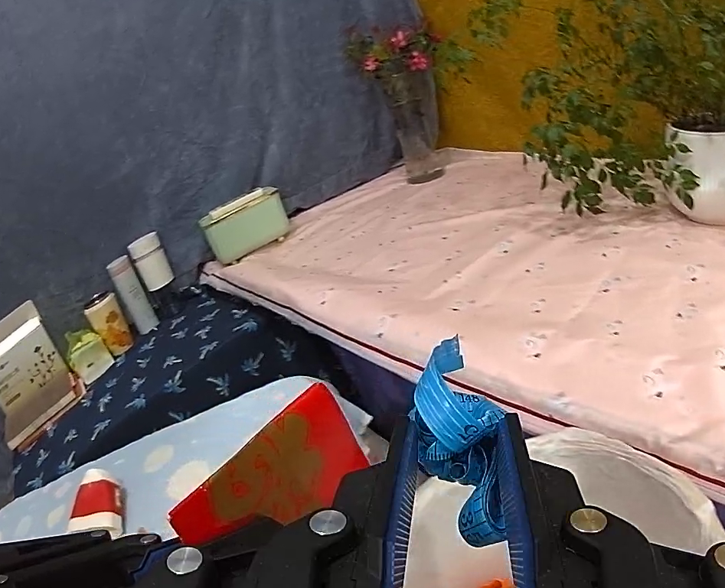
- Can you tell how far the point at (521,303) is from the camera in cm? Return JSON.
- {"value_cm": 51.8}
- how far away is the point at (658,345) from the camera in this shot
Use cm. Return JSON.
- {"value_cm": 36.9}
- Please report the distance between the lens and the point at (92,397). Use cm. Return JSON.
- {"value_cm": 87.3}
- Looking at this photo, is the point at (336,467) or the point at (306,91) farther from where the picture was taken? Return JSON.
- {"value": "point at (306,91)"}
